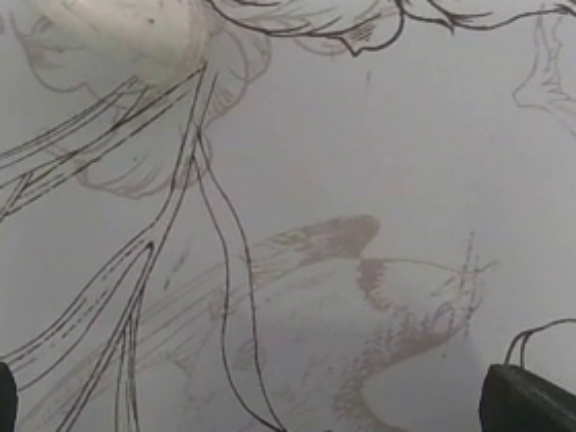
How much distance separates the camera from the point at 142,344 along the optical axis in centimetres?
16.3

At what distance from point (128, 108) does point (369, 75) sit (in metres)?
0.052

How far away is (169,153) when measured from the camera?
173 mm

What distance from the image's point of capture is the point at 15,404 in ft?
0.491

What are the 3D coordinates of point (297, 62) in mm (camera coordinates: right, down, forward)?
(2, -33, 177)

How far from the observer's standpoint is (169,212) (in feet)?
0.557

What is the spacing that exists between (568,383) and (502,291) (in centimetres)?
2.2

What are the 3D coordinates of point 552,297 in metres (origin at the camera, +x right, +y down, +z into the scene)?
(0.053, 0.016, 0.162)

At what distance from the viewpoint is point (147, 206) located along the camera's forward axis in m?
0.170

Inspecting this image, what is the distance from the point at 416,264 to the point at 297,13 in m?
0.061

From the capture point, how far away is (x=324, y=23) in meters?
0.180

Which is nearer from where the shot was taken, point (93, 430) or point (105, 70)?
point (93, 430)

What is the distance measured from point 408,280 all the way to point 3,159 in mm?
91

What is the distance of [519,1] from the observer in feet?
0.587

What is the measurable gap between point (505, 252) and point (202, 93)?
72 millimetres

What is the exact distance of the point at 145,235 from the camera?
0.169 m

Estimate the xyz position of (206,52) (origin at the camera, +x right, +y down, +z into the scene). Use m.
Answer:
(-0.018, -0.035, 0.179)

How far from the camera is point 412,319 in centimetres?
16.2
